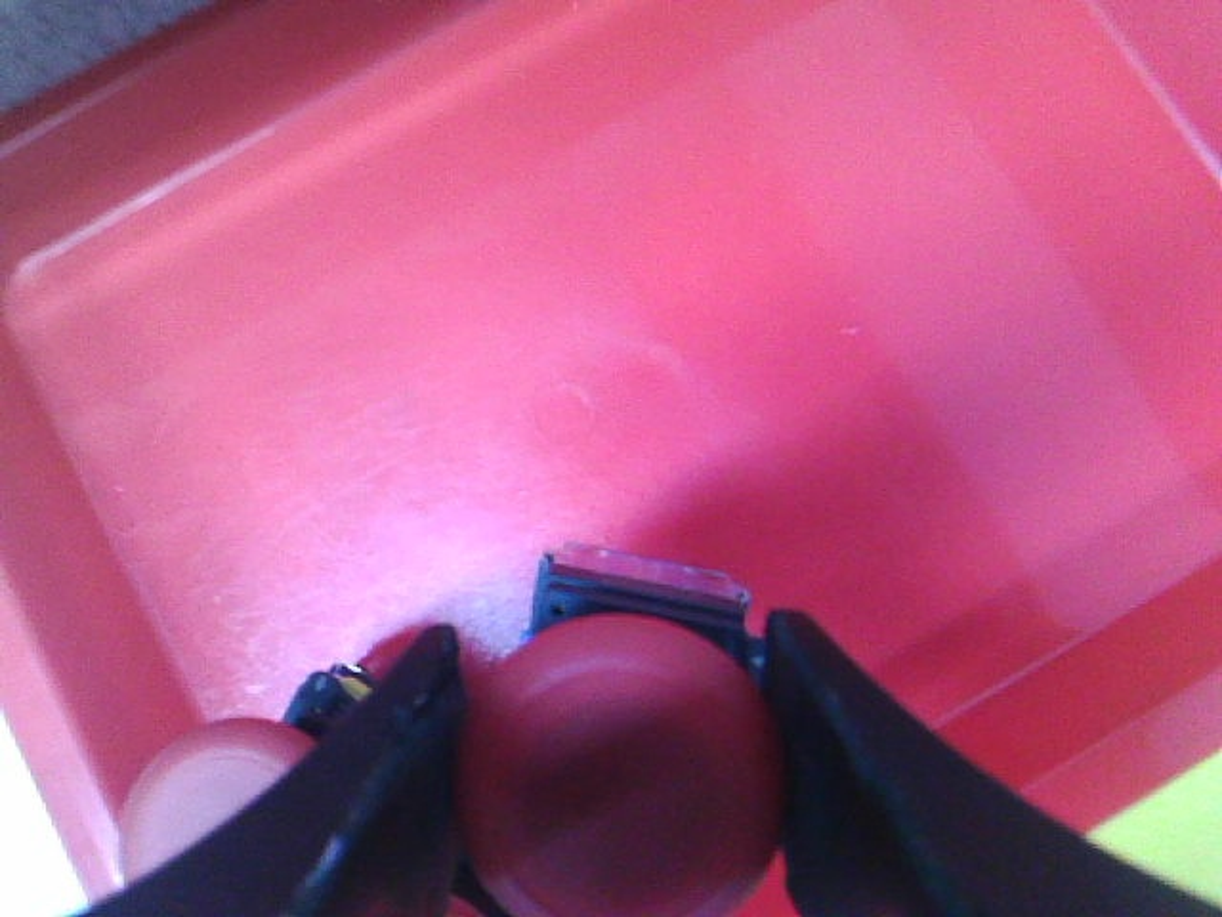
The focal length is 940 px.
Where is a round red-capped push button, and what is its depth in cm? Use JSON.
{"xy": [621, 782], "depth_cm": 9.6}
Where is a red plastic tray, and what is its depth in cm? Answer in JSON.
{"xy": [825, 300], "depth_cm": 23.7}
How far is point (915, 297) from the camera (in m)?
0.236
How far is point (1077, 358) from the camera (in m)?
0.232
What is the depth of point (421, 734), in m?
0.087
